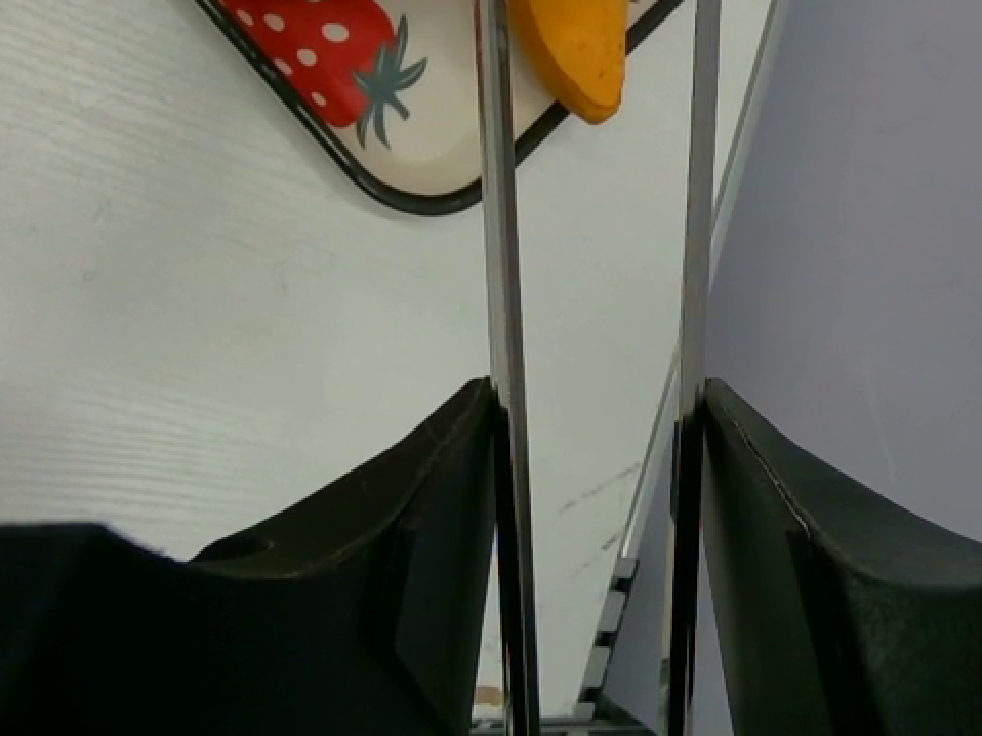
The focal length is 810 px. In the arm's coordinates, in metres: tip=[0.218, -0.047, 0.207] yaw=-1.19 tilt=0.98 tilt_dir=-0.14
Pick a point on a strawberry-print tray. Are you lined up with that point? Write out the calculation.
Strawberry-print tray: pixel (367, 56)
Spot straight below the gripper: (295, 281)
Offset right in the image ≈ 0.030 m
Offset up in the image ≈ 0.089 m
Image right, in the arm's axes = (cos(yaw), sin(yaw)) = (cos(-1.19), sin(-1.19)) = (0.372, -0.928)
Image up, in the arm's axes = (-sin(yaw), cos(yaw)) = (0.928, 0.372)
Move = offset right × image right + offset up × image up = 0.030 × (0.372, -0.928) + 0.089 × (0.928, 0.372) = (0.094, 0.005) m
Goal = tip + move = (0.218, -0.047) + (0.094, 0.005) = (0.312, -0.042) m
Distance to move = √(0.094² + 0.005²) = 0.094 m
Lined up (within 0.02 m)? 0.094 ≥ 0.02, so no
